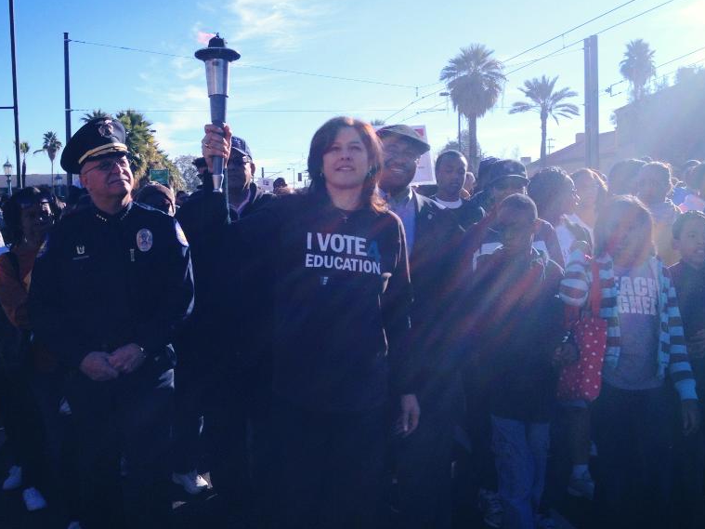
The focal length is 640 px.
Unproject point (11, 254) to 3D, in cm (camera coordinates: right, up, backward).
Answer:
(-228, 7, -421)

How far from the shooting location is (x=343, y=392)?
2.64 m

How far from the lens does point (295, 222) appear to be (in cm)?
278

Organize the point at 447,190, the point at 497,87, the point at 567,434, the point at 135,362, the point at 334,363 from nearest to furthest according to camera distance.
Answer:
1. the point at 334,363
2. the point at 135,362
3. the point at 567,434
4. the point at 447,190
5. the point at 497,87

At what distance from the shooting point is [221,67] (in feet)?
9.96

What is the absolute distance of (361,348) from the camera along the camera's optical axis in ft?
8.87

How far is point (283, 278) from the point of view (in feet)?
9.06

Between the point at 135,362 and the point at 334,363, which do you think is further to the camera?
the point at 135,362

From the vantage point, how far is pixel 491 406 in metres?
3.37

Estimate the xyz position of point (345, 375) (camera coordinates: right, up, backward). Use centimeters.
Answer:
(-3, -45, -265)

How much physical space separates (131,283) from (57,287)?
15.2 inches

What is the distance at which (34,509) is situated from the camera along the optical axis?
4.56m

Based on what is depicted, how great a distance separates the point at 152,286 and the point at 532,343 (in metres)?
1.98

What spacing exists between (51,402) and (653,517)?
12.0ft

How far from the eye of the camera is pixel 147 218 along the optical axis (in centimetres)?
336

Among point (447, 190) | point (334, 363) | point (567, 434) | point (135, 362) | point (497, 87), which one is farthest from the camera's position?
point (497, 87)

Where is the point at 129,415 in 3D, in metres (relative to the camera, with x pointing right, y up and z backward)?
(-1.11, -0.74, -3.17)

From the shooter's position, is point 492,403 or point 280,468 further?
point 492,403

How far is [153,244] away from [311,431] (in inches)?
53.5

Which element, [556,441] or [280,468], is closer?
[280,468]

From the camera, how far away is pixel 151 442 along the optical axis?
3.20 meters

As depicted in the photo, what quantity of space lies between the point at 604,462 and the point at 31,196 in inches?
160

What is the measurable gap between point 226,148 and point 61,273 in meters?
1.06
